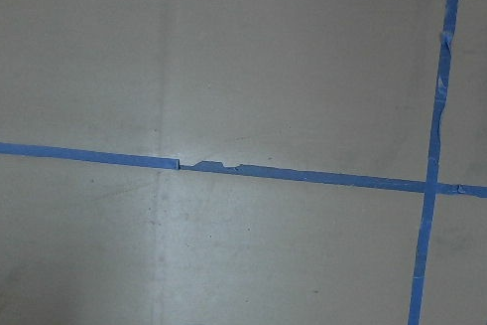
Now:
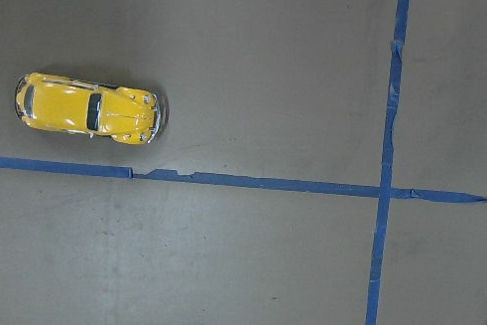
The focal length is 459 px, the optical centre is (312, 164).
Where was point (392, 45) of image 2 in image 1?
[441, 36]
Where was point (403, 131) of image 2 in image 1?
[451, 125]
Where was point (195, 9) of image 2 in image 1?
[243, 2]
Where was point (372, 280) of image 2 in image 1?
[416, 276]
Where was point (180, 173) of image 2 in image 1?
[225, 165]
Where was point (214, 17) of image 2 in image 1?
[261, 10]
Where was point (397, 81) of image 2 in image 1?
[445, 74]
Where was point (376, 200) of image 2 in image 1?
[421, 195]
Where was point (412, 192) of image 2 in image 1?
[459, 188]
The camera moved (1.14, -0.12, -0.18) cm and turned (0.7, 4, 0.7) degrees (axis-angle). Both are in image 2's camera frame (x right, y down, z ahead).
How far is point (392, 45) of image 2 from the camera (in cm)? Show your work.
In image 1: (441, 36)
Lens distortion: small
Without the rotation = (441, 36) rotated by (-0.7, -4, -0.7) degrees = (405, 43)
Parallax in x = 405 - 392 = 13 px
Pixels from centre = 405 - 312 = 93 px
Depth = (focal length · move right - pixels from centre · move ahead) / parallax = (459 · 1.14 - 93 · (-0.18)) / 13 = (523.26 - (-16.74)) / 13 = 540 / 13 = 41.5 cm
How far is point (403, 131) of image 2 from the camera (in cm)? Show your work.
In image 1: (451, 125)
Lens distortion: small
Without the rotation = (451, 125) rotated by (-0.7, -4, -0.7) degrees = (416, 130)
Parallax in x = 416 - 403 = 13 px
Pixels from centre = 416 - 312 = 104 px
Depth = (focal length · move right - pixels from centre · move ahead) / parallax = (459 · 1.14 - 104 · (-0.18)) / 13 = (523.26 - (-18.72)) / 13 = 541.98 / 13 = 41.7 cm
